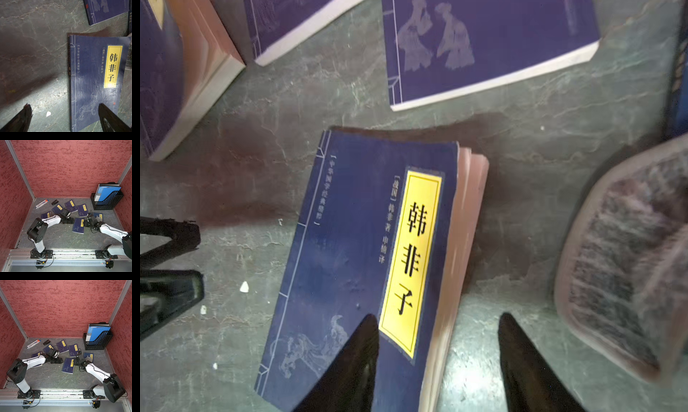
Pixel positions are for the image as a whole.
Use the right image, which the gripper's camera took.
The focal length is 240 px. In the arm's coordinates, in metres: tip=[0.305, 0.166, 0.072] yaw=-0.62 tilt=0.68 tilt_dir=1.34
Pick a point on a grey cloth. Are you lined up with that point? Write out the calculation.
Grey cloth: at (656, 259)
Where the gripper would land if it went straight down: (467, 295)
Error right in the picture ≈ 0.092 m
Error up in the picture ≈ 0.025 m
Picture right, in the arm's axes = (cos(yaw), sin(yaw)) = (cos(-0.62), sin(-0.62)) = (0.814, -0.581)
Picture up, in the arm's axes = (-sin(yaw), cos(yaw)) = (0.581, 0.814)
Move = error right * picture right + error up * picture up = 0.092 * (0.814, -0.581) + 0.025 * (0.581, 0.814) = (0.089, -0.033) m
Target = tip + move = (0.305, 0.166) + (0.089, -0.033) = (0.394, 0.133) m
Distance to move = sqrt(0.089^2 + (-0.033)^2) = 0.095 m
Lined up (within 0.02 m)? 0.095 >= 0.02, so no
